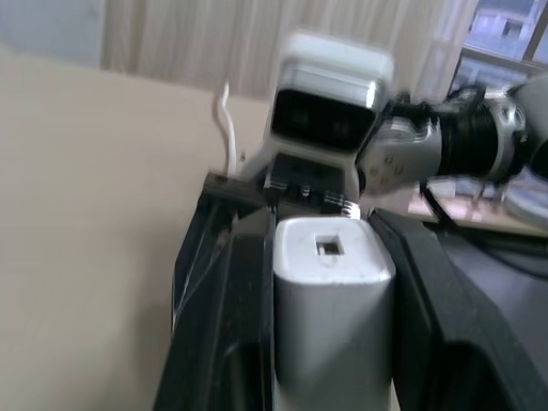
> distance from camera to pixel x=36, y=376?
~15.9 centimeters
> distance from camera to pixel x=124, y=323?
~19.2 centimeters
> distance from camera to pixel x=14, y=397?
~14.9 centimeters
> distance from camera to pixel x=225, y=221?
~18.5 centimeters
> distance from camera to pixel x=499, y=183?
~30.7 centimeters
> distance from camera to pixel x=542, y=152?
~28.2 centimeters
